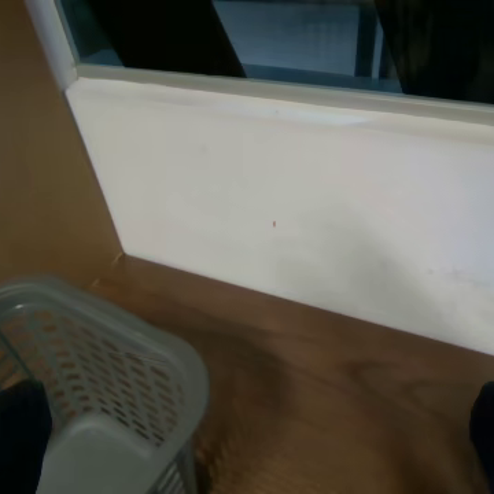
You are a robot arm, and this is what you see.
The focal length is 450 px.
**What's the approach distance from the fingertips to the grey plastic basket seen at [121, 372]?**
Something like 32 cm.

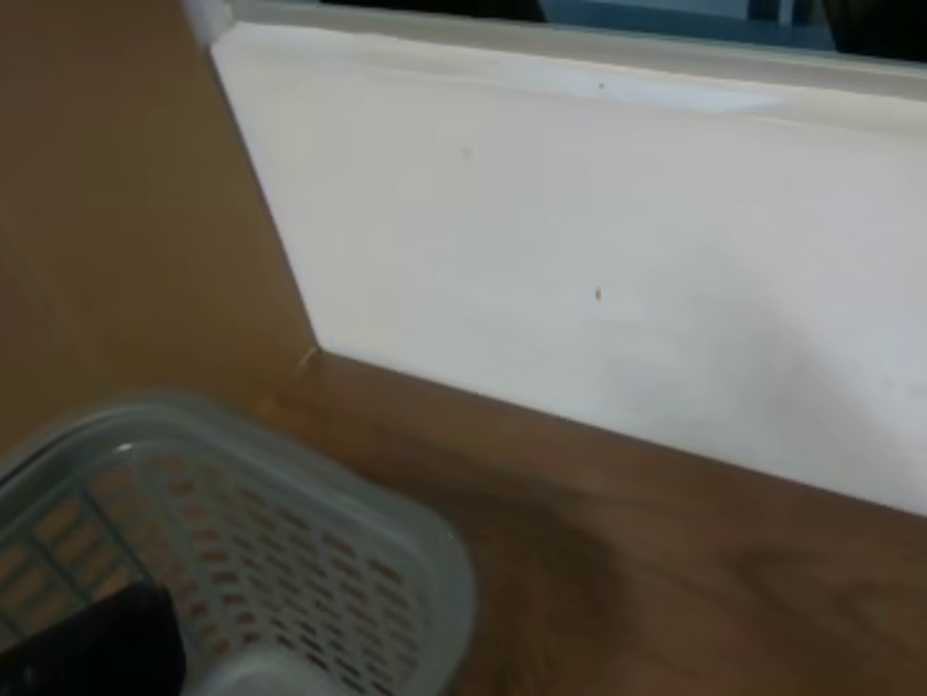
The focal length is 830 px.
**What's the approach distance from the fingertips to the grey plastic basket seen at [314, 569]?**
Something like 32 cm.

